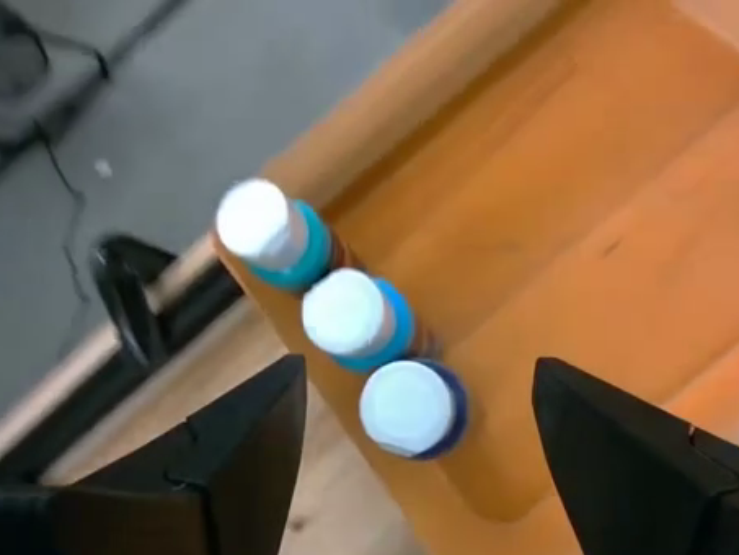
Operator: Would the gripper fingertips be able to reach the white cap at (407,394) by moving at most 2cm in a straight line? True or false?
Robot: False
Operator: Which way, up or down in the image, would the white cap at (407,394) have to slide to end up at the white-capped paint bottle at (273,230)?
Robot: up
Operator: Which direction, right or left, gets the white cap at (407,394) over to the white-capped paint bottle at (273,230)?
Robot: left
